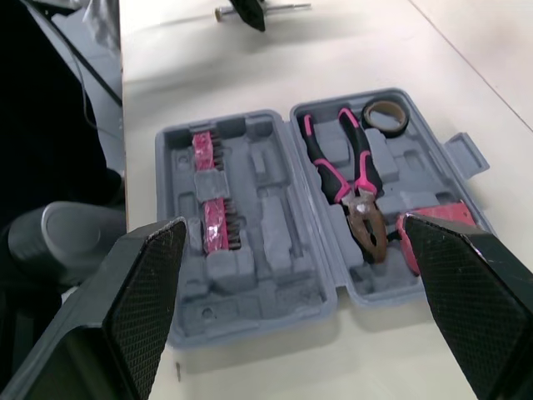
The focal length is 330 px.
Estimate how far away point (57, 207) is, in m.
0.336
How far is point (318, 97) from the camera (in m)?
0.356
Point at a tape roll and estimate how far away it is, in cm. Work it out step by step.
Location: (386, 114)
Opposite edges: (365, 106), (407, 124)
Size in the image = √((407 − 365)² + (124 − 106)²) = 46 px
True size ≈ 4.3 cm
Depth = focal length × true size ÷ size in the image = 330 × 4.3 ÷ 46 = 30.8 cm
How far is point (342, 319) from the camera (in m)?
0.232
